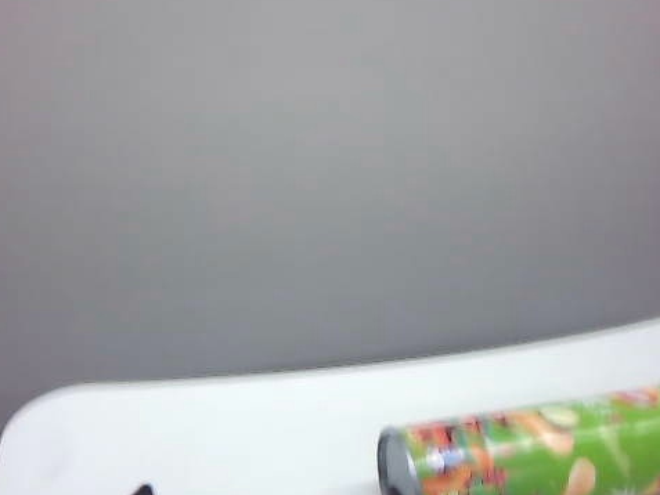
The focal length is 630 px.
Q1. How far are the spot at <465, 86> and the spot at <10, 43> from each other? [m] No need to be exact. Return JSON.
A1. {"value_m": 0.51}

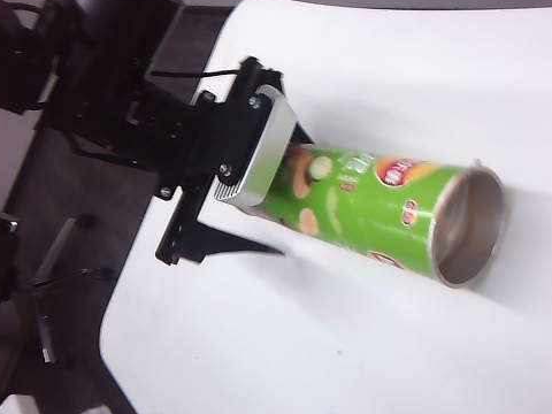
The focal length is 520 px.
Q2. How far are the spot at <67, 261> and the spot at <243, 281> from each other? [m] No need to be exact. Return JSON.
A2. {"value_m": 2.08}

